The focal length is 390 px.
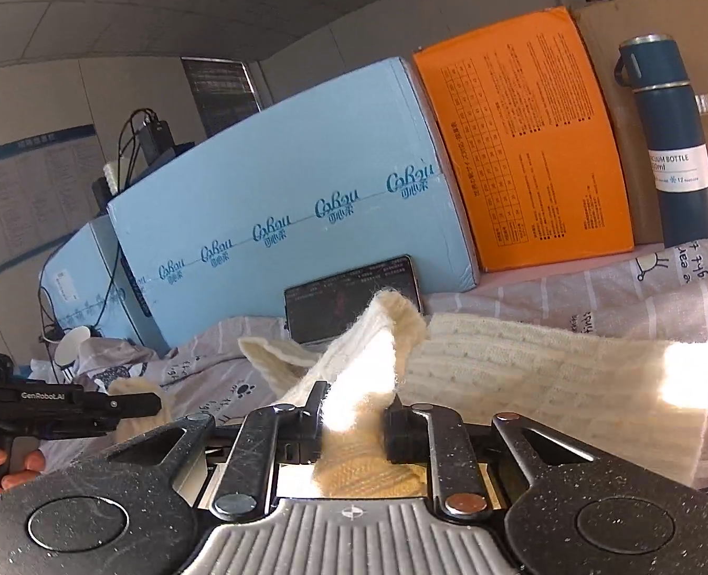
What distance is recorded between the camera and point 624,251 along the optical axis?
1.192ft

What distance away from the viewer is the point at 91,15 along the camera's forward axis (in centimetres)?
165.1

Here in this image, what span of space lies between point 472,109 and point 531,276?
20.1 cm

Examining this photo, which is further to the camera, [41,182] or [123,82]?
[123,82]

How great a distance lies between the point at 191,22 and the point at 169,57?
0.560 metres

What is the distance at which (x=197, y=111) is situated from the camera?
3185mm

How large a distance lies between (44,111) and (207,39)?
1717 mm

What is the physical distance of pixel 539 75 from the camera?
34.1 cm

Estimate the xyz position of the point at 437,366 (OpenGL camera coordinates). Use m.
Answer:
(0.057, -0.053, -0.258)

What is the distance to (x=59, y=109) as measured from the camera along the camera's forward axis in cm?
194.7

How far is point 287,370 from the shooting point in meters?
0.327

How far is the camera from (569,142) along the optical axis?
0.355 m

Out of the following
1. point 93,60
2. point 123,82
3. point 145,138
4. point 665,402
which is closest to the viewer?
point 665,402

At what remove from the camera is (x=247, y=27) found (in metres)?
3.023

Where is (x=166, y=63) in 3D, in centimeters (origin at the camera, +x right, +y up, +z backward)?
(-171.2, 207.8, -288.0)

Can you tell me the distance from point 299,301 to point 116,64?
3255 millimetres

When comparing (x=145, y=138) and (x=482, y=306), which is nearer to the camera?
(x=482, y=306)

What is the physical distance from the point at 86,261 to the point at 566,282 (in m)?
0.744

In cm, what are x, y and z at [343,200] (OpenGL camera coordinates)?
(-1.2, 9.7, -42.9)

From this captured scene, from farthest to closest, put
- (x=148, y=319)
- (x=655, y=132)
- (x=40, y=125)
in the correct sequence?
(x=40, y=125) > (x=148, y=319) > (x=655, y=132)

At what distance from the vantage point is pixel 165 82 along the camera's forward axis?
9.363ft

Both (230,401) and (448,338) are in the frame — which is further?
(230,401)

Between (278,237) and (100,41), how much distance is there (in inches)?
117.11
